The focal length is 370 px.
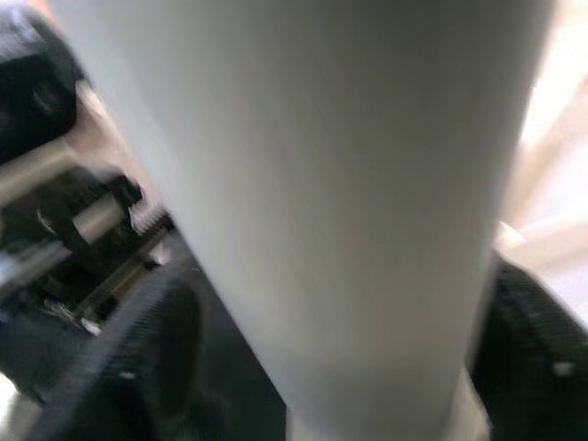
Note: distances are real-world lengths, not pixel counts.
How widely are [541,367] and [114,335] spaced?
0.070 m

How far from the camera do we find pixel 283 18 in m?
0.037

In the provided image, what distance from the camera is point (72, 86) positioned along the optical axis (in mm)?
110

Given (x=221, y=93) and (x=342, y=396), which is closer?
(x=221, y=93)

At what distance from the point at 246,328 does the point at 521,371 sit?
48 mm

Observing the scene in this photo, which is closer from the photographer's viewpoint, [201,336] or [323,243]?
[323,243]

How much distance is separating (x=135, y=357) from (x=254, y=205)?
3.4cm

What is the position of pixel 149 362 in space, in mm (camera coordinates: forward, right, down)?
(62, -24, 25)

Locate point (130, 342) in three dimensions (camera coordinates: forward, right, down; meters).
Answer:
(0.062, -0.027, 0.021)

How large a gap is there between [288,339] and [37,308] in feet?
0.356

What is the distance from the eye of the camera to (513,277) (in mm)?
68

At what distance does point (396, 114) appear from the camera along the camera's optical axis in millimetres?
40

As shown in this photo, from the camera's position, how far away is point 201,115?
0.045m

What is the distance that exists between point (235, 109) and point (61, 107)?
94 millimetres

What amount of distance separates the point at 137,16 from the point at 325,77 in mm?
22

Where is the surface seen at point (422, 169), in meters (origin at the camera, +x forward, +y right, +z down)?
(0.044, 0.015, -0.006)

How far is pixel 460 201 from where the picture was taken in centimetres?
4.7

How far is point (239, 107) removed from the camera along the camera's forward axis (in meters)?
0.043

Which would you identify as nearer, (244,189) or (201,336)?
(244,189)

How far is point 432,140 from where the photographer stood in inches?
1.65

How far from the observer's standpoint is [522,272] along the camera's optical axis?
2.74 inches
